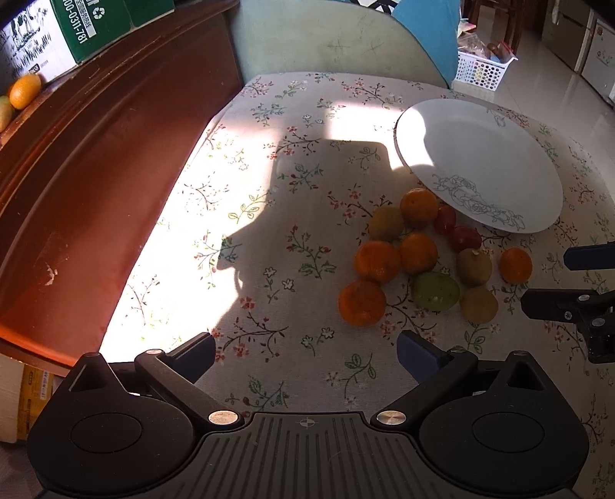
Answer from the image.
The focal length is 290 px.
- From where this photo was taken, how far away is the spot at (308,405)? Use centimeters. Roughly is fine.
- I'd estimate 17 cm.
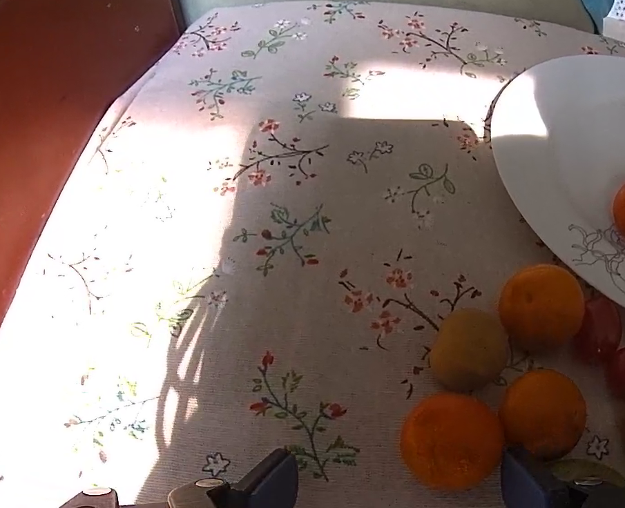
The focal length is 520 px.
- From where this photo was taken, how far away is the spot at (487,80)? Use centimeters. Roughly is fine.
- I'd estimate 28 cm.
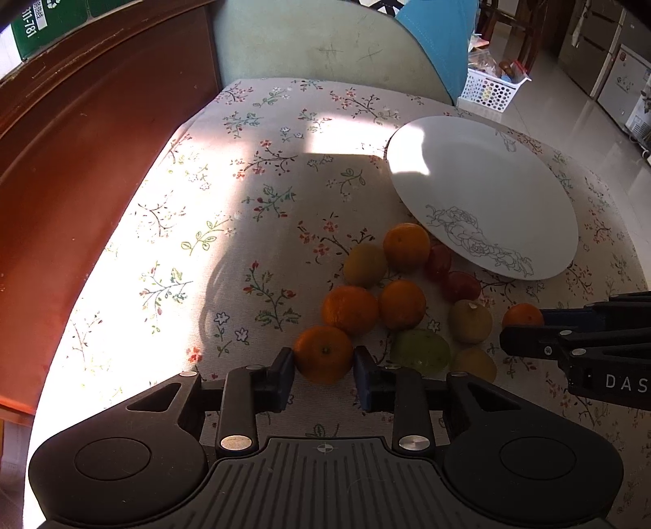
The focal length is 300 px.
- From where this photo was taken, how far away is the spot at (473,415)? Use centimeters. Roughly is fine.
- I'd estimate 7 cm.
